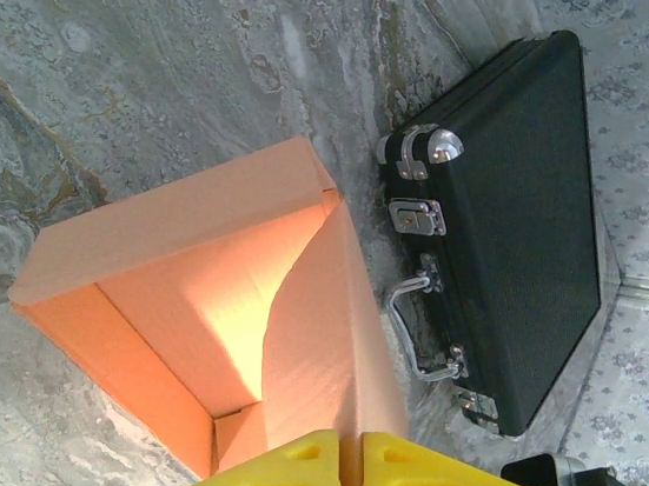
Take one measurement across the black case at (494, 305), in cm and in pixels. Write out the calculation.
Physical size ≈ 30.6 cm
Endpoints: (476, 71), (505, 435)
Apparent size = √((505 - 476)² + (435 - 71)²) = 365 px
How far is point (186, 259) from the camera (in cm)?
17.4
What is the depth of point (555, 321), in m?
0.421
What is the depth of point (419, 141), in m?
0.281
